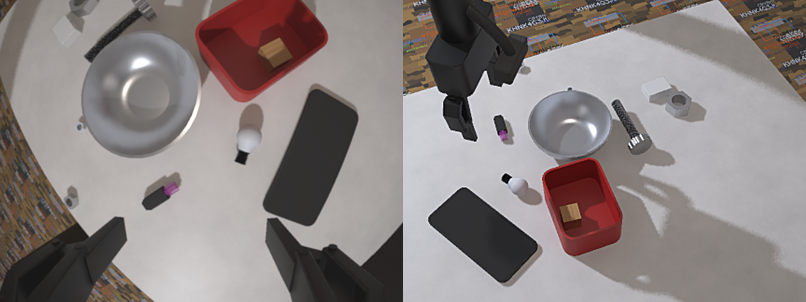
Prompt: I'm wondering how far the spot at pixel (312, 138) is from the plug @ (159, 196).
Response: About 187 mm

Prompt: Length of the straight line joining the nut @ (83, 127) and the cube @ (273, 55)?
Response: About 242 mm

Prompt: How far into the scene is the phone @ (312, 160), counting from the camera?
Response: About 226 mm

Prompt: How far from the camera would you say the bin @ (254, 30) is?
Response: About 223 mm

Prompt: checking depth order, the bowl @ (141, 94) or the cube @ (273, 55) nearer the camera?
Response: The cube

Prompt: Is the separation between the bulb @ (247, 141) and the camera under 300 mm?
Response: Yes

